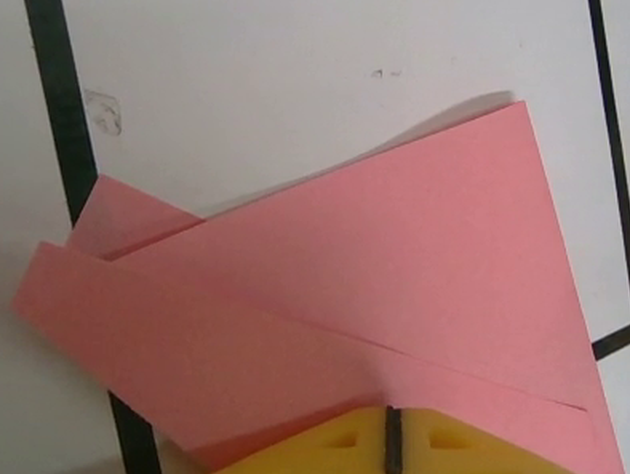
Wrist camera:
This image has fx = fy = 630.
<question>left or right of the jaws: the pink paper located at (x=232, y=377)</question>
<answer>left</answer>
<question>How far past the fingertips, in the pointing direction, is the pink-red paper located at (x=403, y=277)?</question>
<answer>~13 mm</answer>
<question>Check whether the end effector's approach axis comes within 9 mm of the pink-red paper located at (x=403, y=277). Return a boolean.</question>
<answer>false</answer>
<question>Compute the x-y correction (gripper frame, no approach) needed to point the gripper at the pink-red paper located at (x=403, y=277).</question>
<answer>2 mm to the right, then 20 mm up</answer>
